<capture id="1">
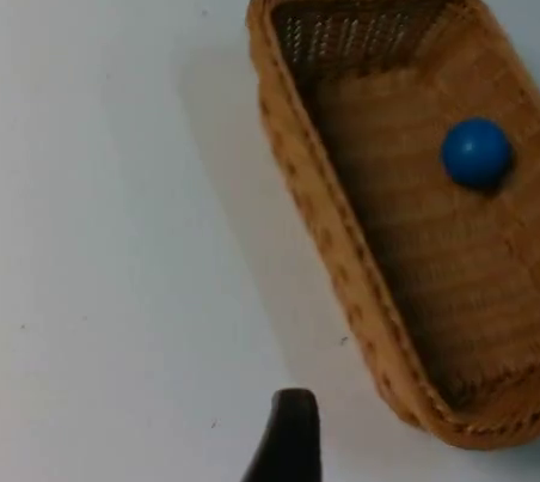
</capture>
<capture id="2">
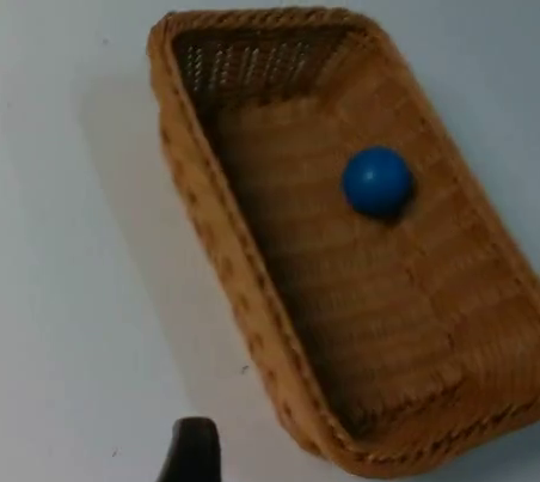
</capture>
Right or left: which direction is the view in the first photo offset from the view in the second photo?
left

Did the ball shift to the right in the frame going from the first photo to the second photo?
no

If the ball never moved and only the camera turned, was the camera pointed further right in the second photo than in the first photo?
yes

